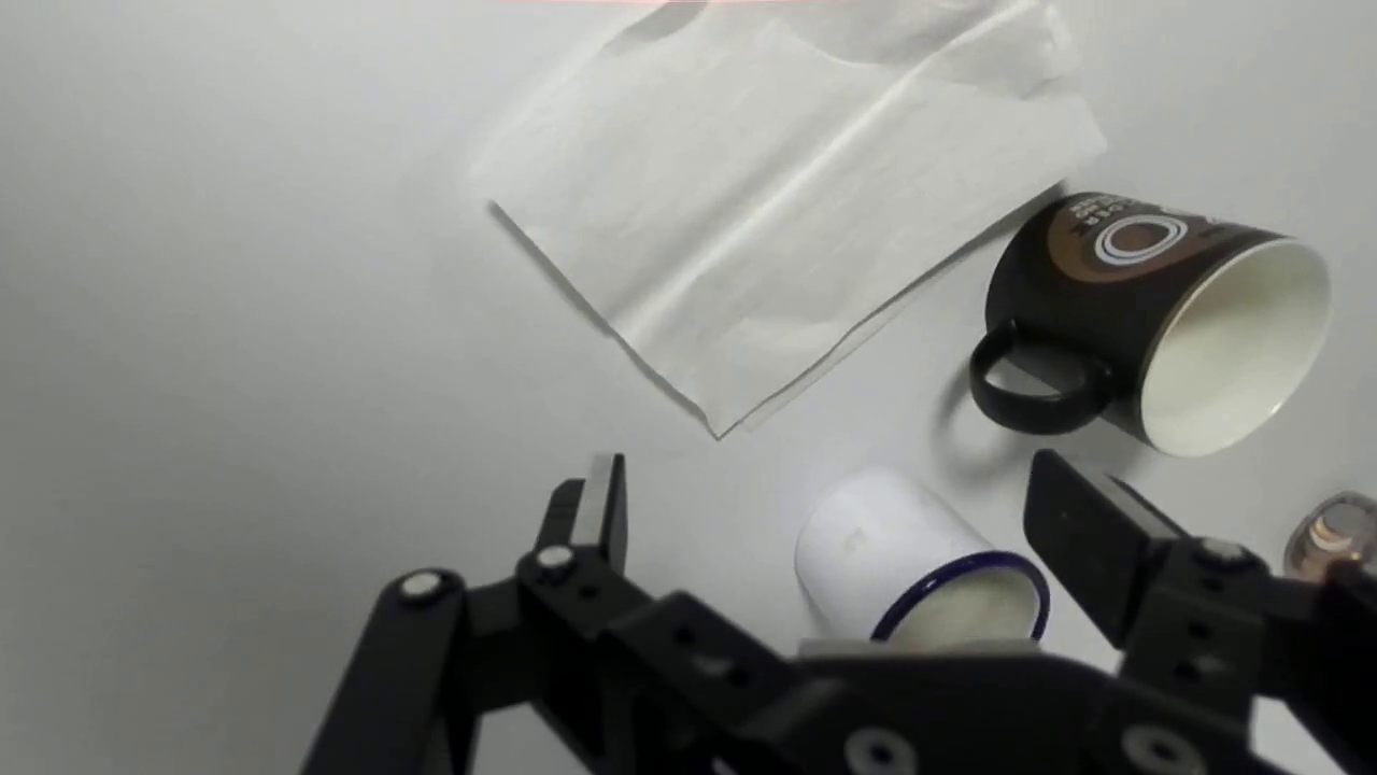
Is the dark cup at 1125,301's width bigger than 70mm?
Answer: yes
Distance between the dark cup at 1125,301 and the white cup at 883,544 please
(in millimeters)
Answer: 138
